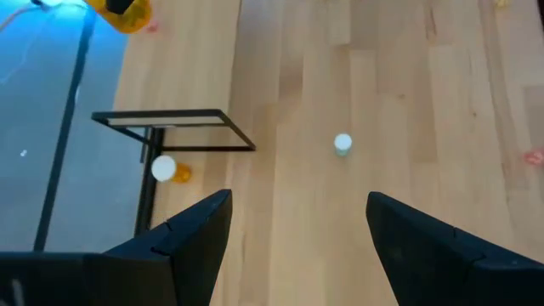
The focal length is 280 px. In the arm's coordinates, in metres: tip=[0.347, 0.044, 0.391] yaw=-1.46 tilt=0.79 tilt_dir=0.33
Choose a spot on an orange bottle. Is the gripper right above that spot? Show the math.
Orange bottle: pixel (129, 21)
Spot straight below the gripper: (331, 259)
Gap right in the picture ≈ -0.146 m
Gap up in the picture ≈ 0.175 m
Picture right, in the arm's axes = (cos(yaw), sin(yaw)) = (cos(-1.46), sin(-1.46)) = (0.111, -0.994)
Picture up, in the arm's axes = (-sin(yaw), cos(yaw)) = (0.994, 0.111)
Move = gap right × picture right + gap up × picture up = -0.146 × (0.111, -0.994) + 0.175 × (0.994, 0.111) = (0.158, 0.165) m
New position = tip + move = (0.347, 0.044) + (0.158, 0.165) = (0.505, 0.209) m
Distance to move = √(0.158² + 0.165²) = 0.228 m
Lined up (within 0.02 m)? 0.228 ≥ 0.02, so no
